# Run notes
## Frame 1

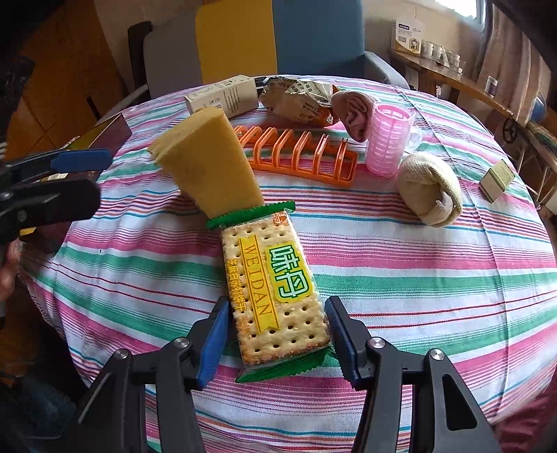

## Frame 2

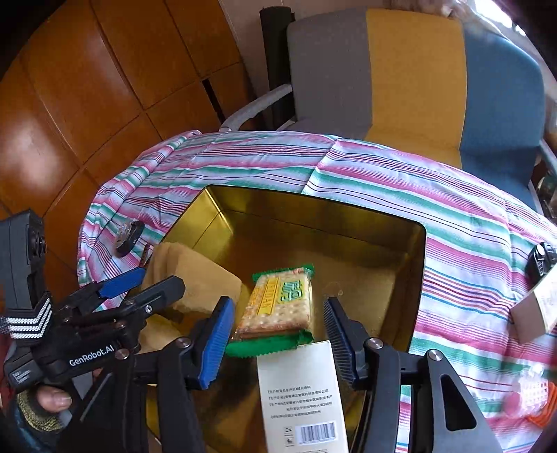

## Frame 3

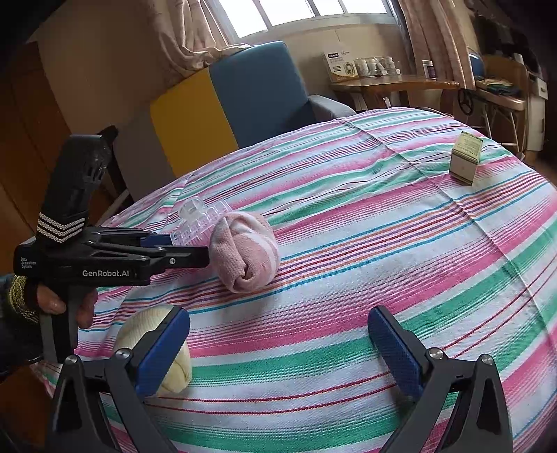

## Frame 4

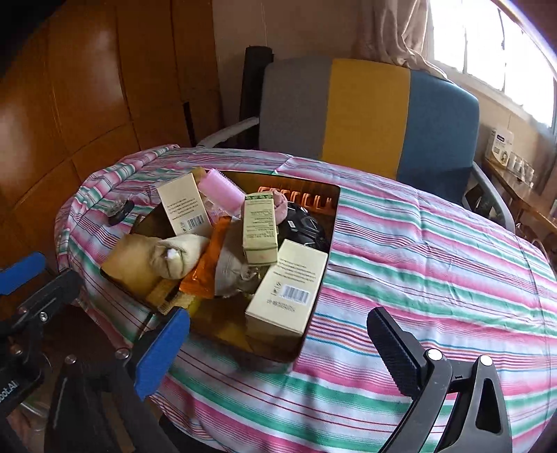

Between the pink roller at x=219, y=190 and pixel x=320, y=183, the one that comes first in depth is the pink roller at x=219, y=190.
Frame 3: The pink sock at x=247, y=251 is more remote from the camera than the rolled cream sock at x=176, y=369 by 0.037 m.
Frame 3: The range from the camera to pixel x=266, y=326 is 0.128 m.
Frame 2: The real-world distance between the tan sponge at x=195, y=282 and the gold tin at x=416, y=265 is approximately 0.196 m.
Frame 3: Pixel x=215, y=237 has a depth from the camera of 0.140 m.
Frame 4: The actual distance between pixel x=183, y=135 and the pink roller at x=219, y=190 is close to 1.206 m.
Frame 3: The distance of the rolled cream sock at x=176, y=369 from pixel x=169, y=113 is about 1.137 m.
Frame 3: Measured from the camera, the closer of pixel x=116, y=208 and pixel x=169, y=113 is pixel x=169, y=113.
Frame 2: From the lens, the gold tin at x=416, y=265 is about 0.162 m away.
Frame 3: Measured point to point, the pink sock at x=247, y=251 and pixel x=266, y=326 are 0.049 m apart.
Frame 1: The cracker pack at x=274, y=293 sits 0.113 m from the camera.
